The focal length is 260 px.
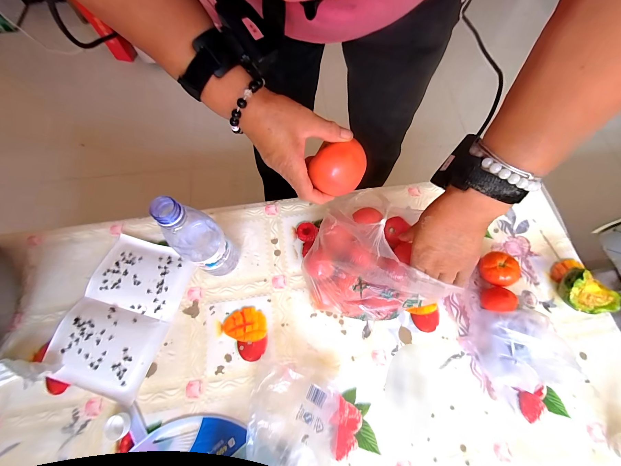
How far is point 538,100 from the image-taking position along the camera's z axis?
221 millimetres

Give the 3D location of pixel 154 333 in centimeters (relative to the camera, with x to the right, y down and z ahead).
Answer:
(-26.1, 16.8, 43.7)

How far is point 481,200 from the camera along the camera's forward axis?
27.5 centimetres

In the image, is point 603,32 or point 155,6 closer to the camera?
point 603,32

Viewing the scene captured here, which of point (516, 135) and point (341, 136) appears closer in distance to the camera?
point (516, 135)

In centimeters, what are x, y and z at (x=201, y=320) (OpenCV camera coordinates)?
(-18.6, 15.0, 44.8)

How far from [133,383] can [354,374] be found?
34.6cm

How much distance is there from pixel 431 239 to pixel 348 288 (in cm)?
14.1

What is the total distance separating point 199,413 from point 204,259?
0.787ft

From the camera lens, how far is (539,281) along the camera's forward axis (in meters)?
0.484

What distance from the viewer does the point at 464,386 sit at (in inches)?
16.44

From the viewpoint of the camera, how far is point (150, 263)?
478 millimetres

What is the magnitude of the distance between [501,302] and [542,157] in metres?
0.280

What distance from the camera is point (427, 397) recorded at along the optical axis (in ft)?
1.353

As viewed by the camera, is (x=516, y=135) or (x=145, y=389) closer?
(x=516, y=135)

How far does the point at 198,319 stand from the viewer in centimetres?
45.0

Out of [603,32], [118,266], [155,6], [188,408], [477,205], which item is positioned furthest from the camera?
[118,266]

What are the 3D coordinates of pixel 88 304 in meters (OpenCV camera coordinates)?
(-0.378, 0.122, 0.446)

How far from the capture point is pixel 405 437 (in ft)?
1.287

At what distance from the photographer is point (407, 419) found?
0.400m

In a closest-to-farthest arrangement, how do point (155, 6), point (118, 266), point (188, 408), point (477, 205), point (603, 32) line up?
point (603, 32), point (155, 6), point (477, 205), point (188, 408), point (118, 266)

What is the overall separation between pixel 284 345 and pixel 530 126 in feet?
1.376

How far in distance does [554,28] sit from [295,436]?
512 millimetres
